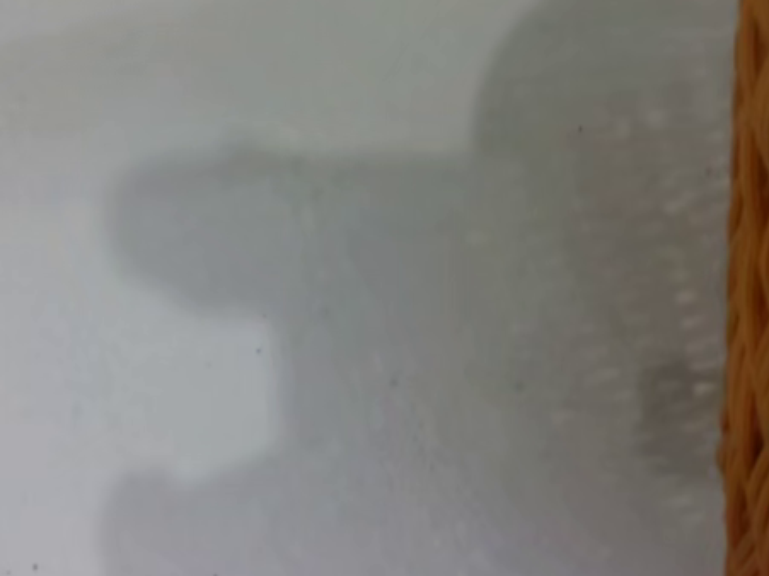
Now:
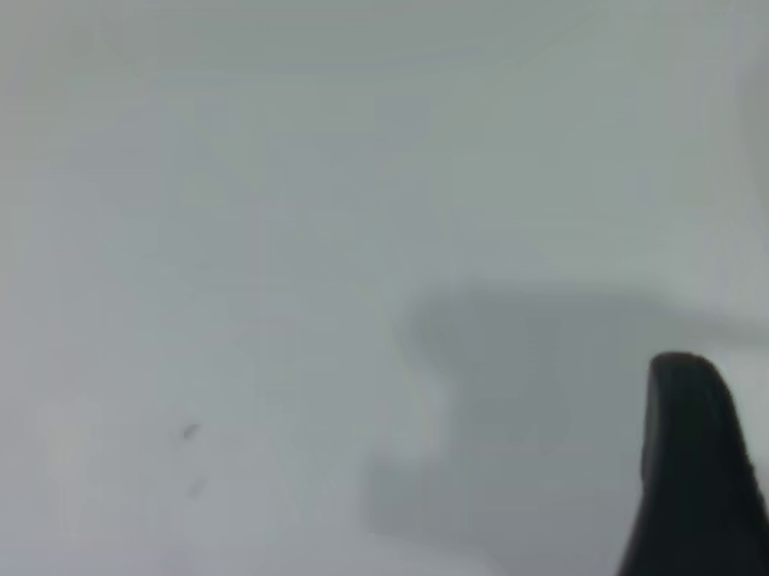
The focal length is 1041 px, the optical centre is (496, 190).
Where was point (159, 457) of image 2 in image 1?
out of view
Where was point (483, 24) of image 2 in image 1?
out of view
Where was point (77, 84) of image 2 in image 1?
out of view
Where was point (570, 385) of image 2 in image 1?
out of view
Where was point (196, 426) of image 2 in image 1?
out of view
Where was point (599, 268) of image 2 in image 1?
out of view
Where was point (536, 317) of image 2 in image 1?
out of view
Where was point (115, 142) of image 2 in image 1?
out of view
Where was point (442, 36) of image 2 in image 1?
out of view
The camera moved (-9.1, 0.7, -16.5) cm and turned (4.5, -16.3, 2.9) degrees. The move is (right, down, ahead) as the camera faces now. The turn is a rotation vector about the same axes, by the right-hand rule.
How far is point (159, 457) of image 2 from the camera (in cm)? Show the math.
Match in image 1: out of view, so can't triangulate
Depth ≈ 30.9 cm
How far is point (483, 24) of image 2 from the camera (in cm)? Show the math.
Match in image 1: out of view, so can't triangulate
Depth ≈ 33.8 cm
